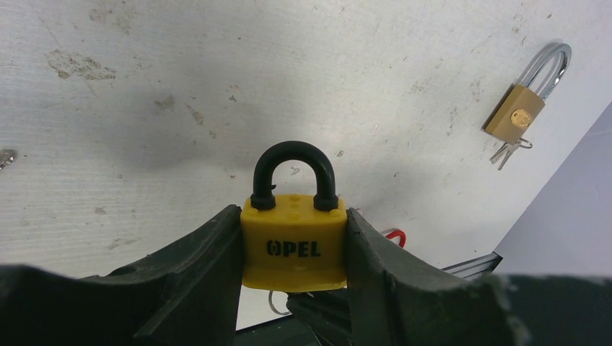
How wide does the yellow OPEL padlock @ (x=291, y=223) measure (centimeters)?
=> Around 4.2 centimeters, I'd say.
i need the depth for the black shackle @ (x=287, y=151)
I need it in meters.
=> It's about 0.120 meters away.
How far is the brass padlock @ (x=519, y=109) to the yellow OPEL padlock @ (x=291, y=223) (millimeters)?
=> Straight line: 288 millimeters.
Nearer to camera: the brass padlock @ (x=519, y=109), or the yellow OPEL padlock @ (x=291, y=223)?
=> Should be the yellow OPEL padlock.
